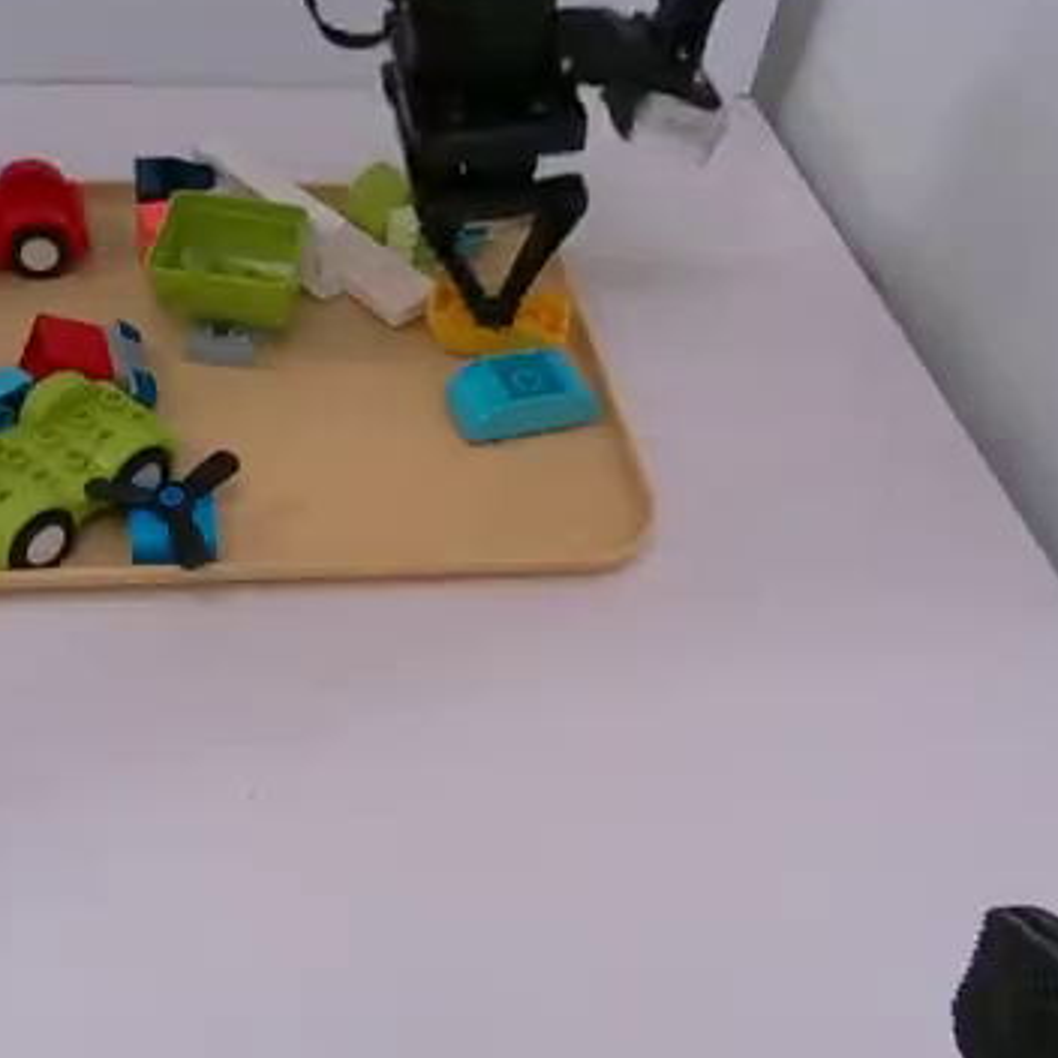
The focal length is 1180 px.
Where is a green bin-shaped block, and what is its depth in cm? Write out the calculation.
Location: (226, 262)
Endpoints: (152, 250), (298, 270)
Size in pixels = √((298 - 152)² + (270 - 250)²) = 147 px
Actual size ≈ 6.6 cm
Depth = focal length · actual size / size in pixels = 1180 · 6.6 / 147 = 53.0 cm
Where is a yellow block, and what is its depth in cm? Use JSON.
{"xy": [539, 326], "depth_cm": 54.4}
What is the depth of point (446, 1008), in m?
0.35
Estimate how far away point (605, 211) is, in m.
0.66
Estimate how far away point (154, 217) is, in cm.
55.2
